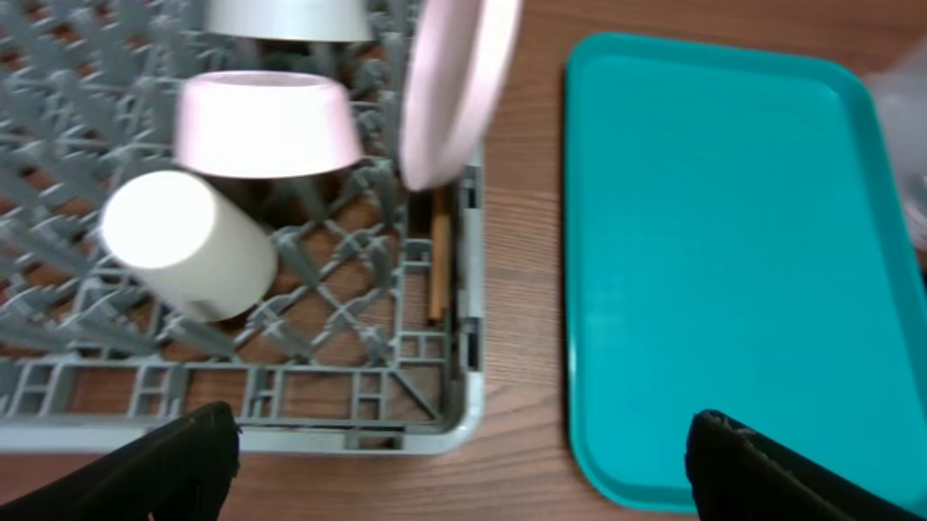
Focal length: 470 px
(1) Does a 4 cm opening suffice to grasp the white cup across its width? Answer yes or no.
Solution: no
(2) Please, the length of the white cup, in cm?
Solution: 10.1 cm
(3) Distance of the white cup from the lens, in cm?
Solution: 24.1 cm
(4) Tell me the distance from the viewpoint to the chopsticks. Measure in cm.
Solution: 34.2 cm
